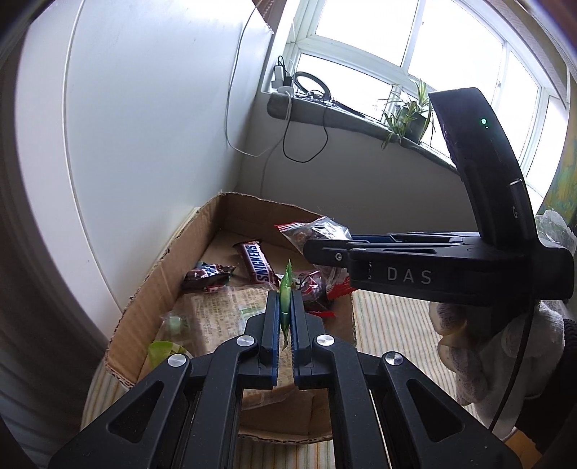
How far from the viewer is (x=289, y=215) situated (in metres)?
0.299

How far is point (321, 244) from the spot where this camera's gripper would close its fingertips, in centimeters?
4.8

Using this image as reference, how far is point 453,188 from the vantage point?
2.196 feet

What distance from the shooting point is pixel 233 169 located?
0.605m

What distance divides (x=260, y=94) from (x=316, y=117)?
0.600 ft

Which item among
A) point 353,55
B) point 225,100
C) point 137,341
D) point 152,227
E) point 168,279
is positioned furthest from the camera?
point 353,55

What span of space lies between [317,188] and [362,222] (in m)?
0.218

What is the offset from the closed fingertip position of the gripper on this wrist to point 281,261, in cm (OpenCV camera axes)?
(-0.4, -0.6, 16.5)

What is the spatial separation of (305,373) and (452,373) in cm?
29.7

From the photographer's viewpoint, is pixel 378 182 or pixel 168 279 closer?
pixel 168 279

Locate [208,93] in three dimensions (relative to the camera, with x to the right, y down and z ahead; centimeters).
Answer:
(-11.4, -21.9, 26.6)

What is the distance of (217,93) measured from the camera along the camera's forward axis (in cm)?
30.1

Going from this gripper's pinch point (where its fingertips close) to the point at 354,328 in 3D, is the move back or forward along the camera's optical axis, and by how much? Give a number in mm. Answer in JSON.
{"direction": "forward", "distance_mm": 34}

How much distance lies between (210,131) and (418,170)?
0.679 m

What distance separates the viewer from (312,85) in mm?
1035

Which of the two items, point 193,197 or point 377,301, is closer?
point 377,301

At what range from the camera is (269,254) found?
0.987 ft

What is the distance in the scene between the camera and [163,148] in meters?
0.207

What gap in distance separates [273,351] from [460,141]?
0.118m

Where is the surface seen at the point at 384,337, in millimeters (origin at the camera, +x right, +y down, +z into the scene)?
(126, 122, 238)

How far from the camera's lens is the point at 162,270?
0.176 m

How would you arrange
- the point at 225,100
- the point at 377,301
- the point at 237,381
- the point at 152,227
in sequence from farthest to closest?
the point at 225,100
the point at 377,301
the point at 152,227
the point at 237,381

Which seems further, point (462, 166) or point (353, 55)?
point (353, 55)

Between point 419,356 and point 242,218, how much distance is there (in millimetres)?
311

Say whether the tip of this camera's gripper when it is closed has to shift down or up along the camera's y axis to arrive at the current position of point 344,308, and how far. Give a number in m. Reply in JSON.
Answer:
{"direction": "down", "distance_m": 0.029}

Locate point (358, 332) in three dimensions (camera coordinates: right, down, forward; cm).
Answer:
(8.8, 11.0, 23.7)

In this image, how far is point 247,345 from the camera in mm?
75
